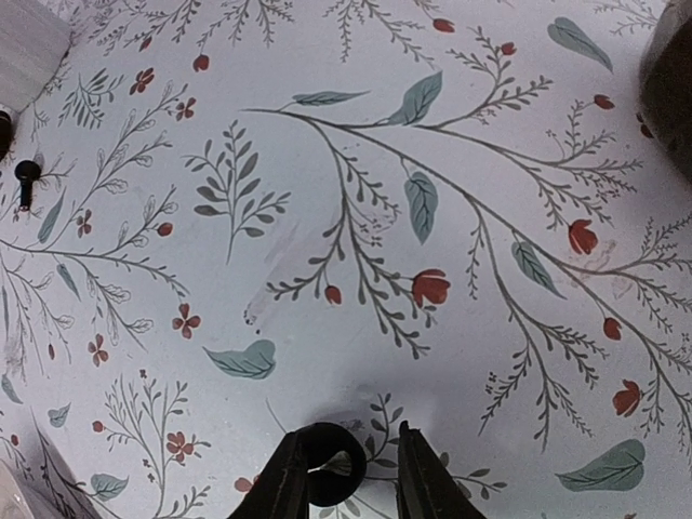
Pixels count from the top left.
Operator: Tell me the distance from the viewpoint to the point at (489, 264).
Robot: Approximately 10.8 centimetres
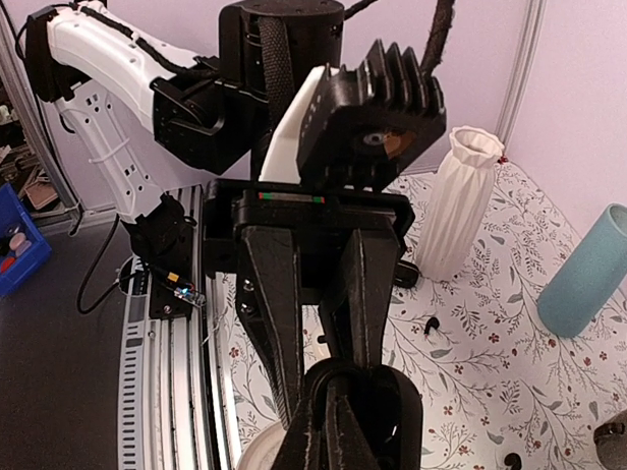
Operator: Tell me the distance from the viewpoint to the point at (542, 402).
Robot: Approximately 37.4 centimetres
